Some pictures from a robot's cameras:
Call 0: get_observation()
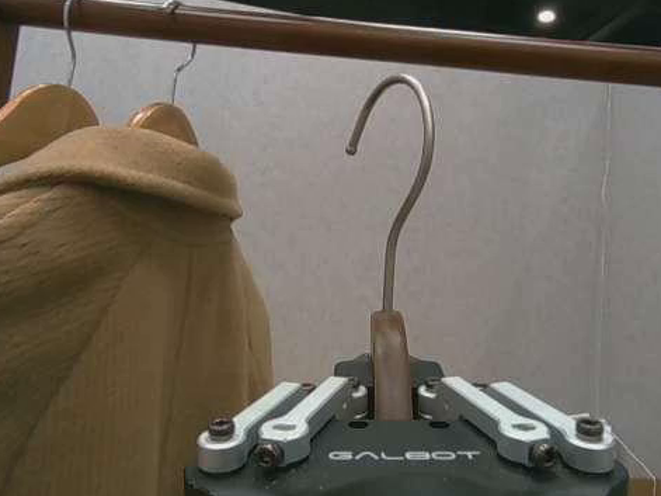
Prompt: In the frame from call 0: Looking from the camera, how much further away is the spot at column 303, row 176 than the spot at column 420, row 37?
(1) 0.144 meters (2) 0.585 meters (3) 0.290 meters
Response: (2)

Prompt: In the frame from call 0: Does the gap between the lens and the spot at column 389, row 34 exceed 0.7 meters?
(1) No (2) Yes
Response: (1)

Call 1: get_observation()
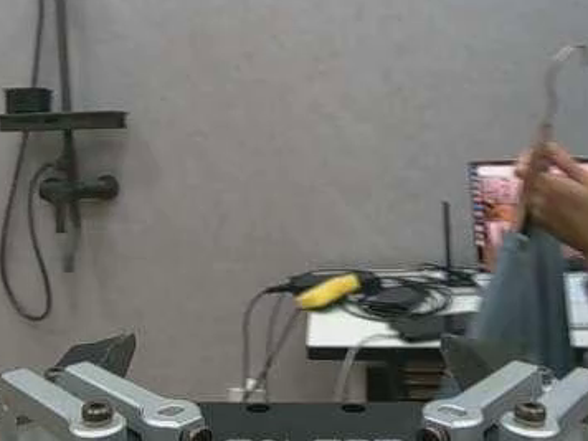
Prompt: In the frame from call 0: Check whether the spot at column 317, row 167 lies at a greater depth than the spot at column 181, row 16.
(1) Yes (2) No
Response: (1)

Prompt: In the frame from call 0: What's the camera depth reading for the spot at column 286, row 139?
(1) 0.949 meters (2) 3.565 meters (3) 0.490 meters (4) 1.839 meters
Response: (1)

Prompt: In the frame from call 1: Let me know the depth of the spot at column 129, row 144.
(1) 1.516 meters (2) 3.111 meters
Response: (1)

